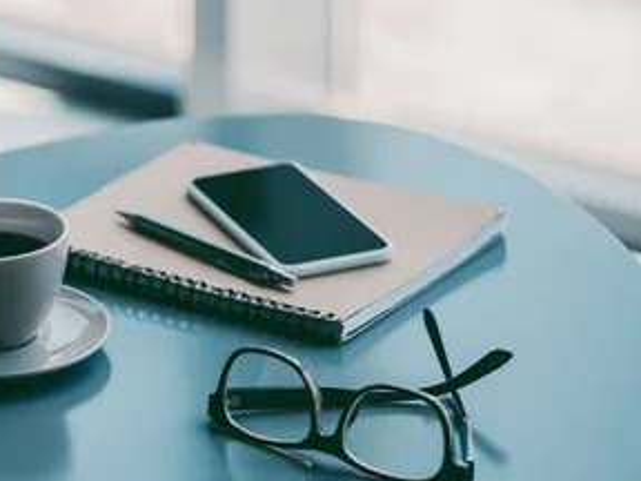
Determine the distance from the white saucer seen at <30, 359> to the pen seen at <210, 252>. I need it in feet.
0.6 ft

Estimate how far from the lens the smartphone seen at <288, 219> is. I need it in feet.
6.5 ft

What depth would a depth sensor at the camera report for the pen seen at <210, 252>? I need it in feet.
6.4 ft

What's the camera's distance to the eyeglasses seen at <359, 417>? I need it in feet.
5.8 ft

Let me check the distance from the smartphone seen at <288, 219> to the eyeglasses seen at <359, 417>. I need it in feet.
0.8 ft

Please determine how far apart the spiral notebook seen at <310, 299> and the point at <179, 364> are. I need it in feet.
0.3 ft

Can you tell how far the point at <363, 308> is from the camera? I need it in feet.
6.1 ft

